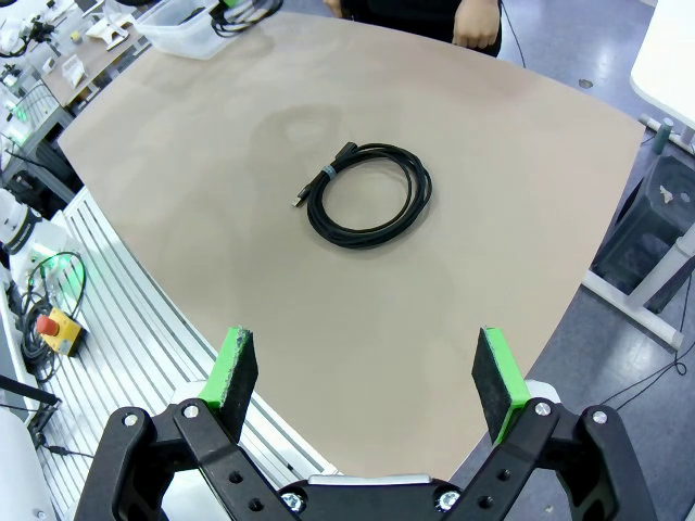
camera-to-surface at (x=134, y=124) distance: 73 cm
the surface at (x=59, y=319) depth: 66 cm
distance from camera to the surface at (x=500, y=279): 39 cm
distance from camera to the surface at (x=307, y=218): 49 cm
the surface at (x=49, y=215) depth value: 193 cm
the surface at (x=81, y=264) depth estimate: 79 cm
